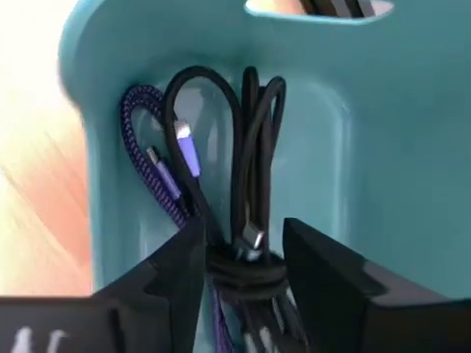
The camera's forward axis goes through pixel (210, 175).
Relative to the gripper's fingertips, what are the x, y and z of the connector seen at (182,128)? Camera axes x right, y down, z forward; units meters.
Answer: (-0.022, -0.039, 0.023)
